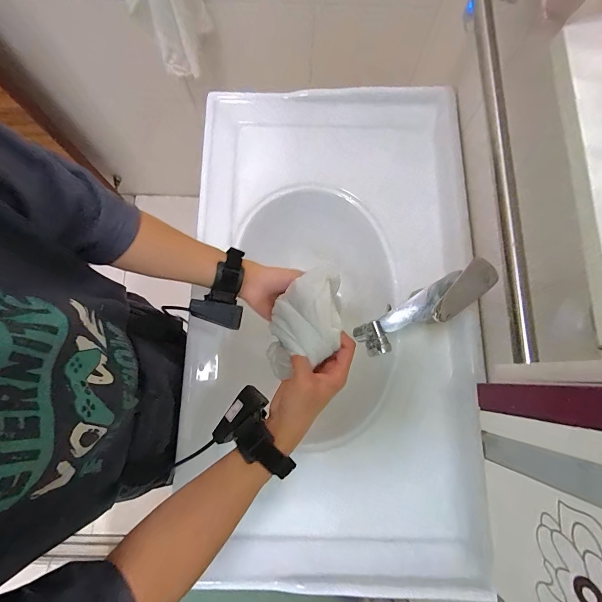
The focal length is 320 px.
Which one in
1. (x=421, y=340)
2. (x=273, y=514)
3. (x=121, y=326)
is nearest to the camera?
(x=121, y=326)

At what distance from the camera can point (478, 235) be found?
57.2cm

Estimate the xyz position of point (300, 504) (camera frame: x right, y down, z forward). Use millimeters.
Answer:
(-2, 317, 495)

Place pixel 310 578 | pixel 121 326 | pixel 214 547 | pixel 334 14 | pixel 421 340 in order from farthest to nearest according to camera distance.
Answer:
pixel 334 14 → pixel 421 340 → pixel 310 578 → pixel 121 326 → pixel 214 547

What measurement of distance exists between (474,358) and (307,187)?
1.379 feet

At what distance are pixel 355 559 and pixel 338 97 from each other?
0.777 metres

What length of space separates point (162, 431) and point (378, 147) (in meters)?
0.616

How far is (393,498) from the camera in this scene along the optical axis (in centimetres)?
49.0

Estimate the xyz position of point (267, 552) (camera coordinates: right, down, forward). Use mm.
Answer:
(-49, 363, 455)

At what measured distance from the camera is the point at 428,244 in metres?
0.583

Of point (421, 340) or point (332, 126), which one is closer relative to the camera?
point (421, 340)

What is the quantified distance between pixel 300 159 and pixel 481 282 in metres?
0.410

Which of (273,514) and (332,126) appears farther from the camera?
(332,126)

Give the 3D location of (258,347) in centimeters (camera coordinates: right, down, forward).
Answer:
(-8.1, 8.9, 60.8)

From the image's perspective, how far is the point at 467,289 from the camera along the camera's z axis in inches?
14.92

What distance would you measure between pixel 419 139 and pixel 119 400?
0.636 metres

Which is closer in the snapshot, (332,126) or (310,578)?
(310,578)

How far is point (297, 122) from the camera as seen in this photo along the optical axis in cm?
62.7

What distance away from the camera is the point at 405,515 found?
47.5 cm

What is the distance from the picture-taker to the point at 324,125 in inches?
24.81

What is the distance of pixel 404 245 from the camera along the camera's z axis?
591 mm

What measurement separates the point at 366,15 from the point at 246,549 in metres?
0.982

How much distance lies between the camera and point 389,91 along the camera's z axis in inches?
24.54
